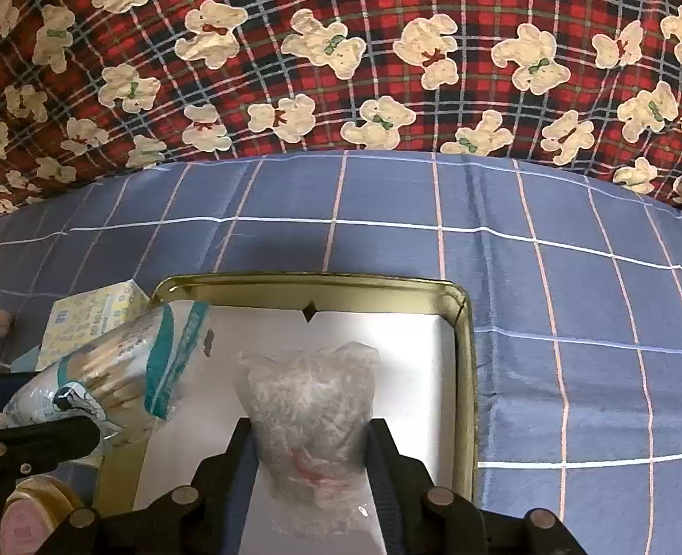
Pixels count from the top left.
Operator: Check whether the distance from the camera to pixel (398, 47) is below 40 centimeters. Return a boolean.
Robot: true
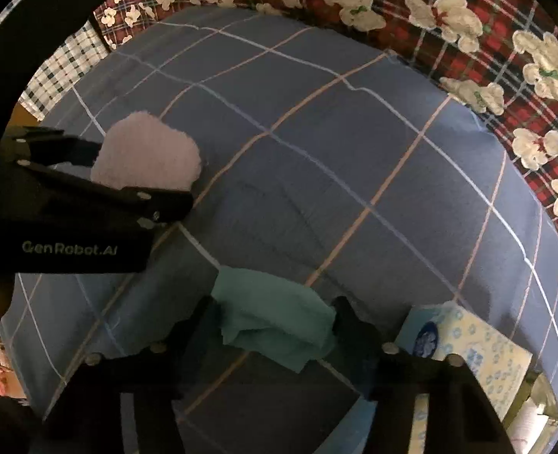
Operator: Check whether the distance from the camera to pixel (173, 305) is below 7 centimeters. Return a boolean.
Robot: false
